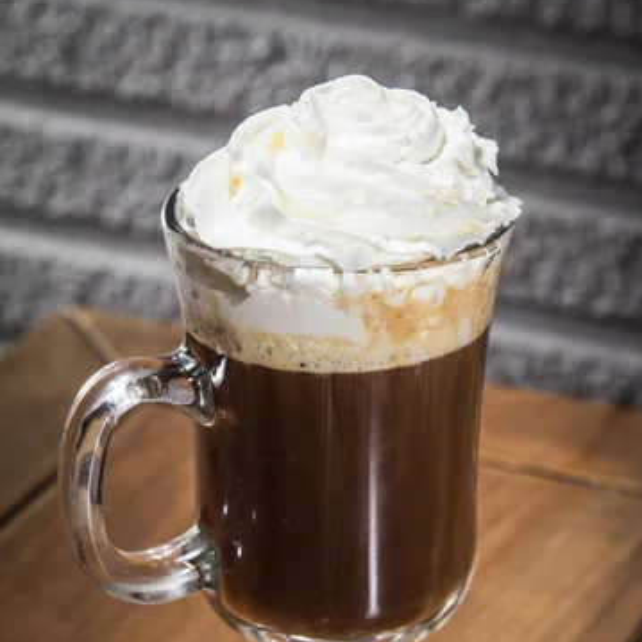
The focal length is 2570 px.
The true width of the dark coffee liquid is 2.6 inches.
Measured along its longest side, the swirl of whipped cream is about 2.6 inches.
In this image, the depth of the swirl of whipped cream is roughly 21.5 inches.
